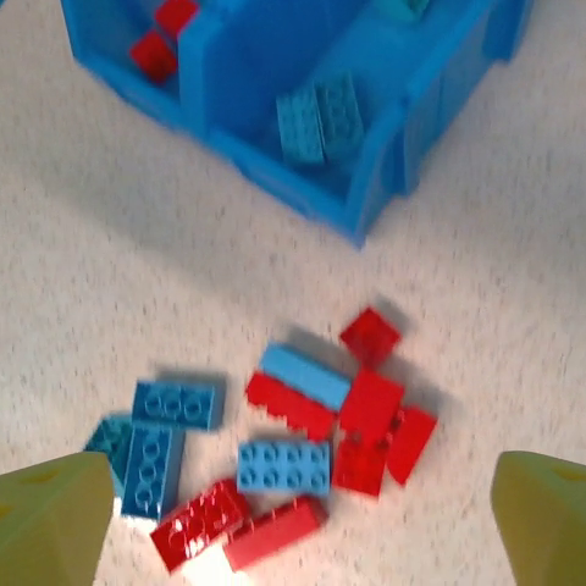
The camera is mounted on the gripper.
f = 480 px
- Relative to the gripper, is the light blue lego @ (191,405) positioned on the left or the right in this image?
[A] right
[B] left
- B
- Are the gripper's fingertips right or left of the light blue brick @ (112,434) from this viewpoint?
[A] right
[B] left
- A
